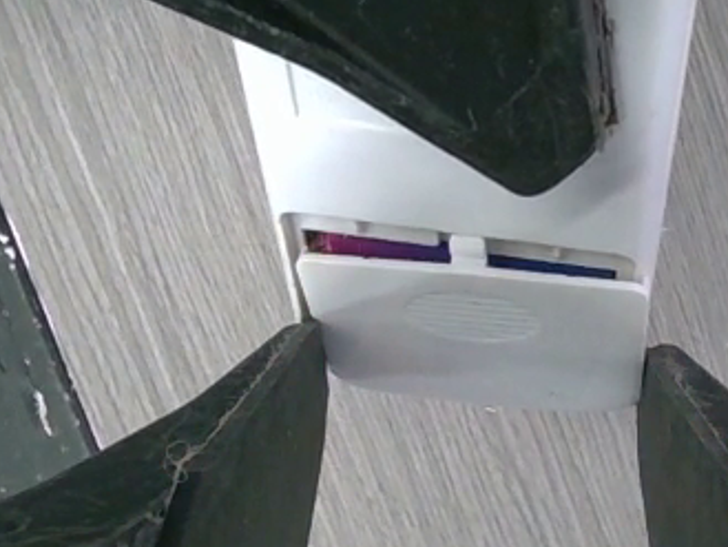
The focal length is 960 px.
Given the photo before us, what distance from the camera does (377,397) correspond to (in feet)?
1.025

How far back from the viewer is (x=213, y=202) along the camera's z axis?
0.310m

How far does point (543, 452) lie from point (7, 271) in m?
0.180

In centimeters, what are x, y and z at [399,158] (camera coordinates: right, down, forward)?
(0.5, -1.4, 11.9)

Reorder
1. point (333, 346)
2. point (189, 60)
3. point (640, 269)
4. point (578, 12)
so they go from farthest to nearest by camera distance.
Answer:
point (189, 60), point (333, 346), point (640, 269), point (578, 12)

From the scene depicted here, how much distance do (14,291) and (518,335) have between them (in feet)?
0.752

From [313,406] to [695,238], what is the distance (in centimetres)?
19.4

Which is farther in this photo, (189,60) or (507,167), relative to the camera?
(189,60)

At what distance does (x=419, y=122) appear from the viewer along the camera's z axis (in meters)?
0.101

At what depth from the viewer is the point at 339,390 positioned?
12.37 inches

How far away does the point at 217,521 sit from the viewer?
0.088m

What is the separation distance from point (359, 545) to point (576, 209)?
0.227 meters

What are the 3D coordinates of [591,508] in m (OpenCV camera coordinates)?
(0.075, 0.077, 0.309)

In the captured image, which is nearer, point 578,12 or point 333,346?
point 578,12

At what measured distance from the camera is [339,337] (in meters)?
0.142

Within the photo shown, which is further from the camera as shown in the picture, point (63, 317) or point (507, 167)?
point (63, 317)

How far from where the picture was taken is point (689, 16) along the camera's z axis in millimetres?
98

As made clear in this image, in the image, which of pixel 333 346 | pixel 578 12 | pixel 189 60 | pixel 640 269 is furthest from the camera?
pixel 189 60

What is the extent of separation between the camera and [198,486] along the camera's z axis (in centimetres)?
8.8

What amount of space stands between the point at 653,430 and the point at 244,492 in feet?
0.180

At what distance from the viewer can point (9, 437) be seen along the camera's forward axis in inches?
12.97

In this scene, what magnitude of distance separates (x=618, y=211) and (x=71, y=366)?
0.801 feet

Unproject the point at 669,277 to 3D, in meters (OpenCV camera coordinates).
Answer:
(0.097, 0.001, 0.295)
